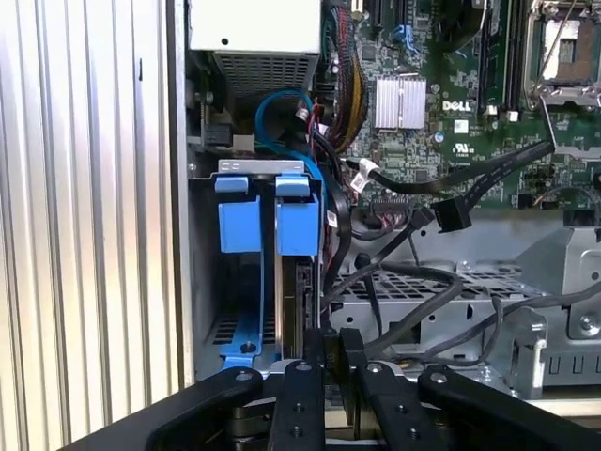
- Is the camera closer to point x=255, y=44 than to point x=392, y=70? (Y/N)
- Y
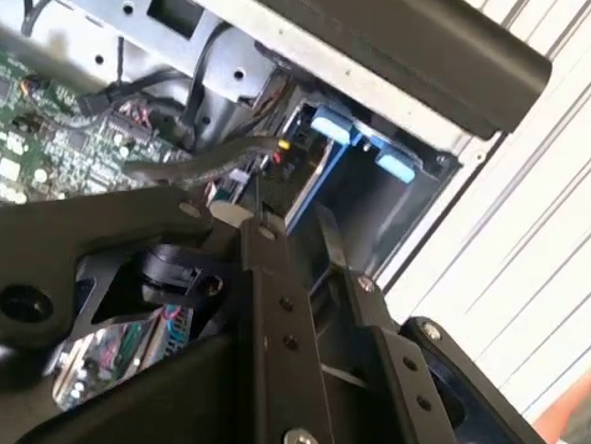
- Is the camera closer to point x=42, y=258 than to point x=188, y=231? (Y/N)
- Y
